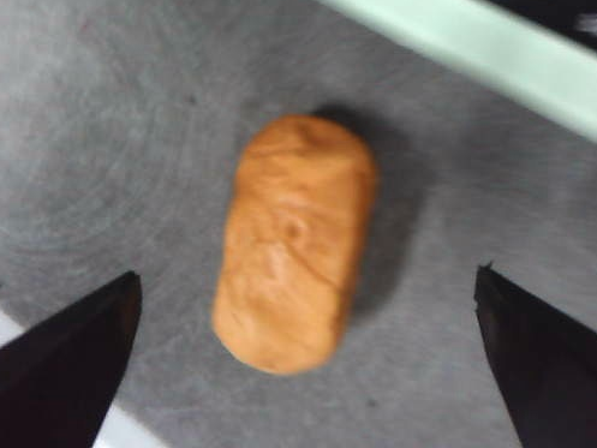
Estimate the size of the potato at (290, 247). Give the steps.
Actual span ~ 9.0 cm
Edge pixels: (263, 370), (320, 118)
Span in pixels = sqrt((320 - 263)**2 + (370 - 118)**2) = 258 px
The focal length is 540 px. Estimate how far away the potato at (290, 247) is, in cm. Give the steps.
Depth = focal length * actual span / span in pixels = 540 * 9.0 / 258 = 18.8 cm
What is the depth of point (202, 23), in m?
0.245
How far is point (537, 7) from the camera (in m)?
0.152
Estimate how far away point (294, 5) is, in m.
0.233
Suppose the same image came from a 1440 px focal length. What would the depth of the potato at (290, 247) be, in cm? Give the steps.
Depth = focal length * actual span / span in pixels = 1440 * 9.0 / 258 = 50.2 cm
